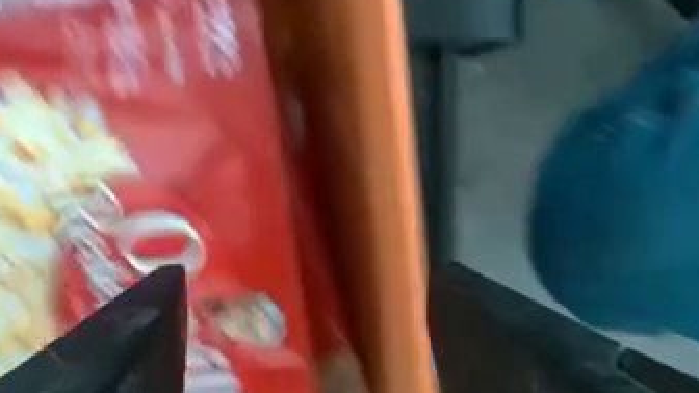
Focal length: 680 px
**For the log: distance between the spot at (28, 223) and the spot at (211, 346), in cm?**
5.0 centimetres

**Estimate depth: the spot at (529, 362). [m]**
0.080 metres

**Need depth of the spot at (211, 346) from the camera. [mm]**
148 millimetres

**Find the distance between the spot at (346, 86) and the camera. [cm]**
15.6 centimetres

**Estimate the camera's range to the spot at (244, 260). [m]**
0.151 metres

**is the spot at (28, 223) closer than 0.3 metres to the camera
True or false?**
true

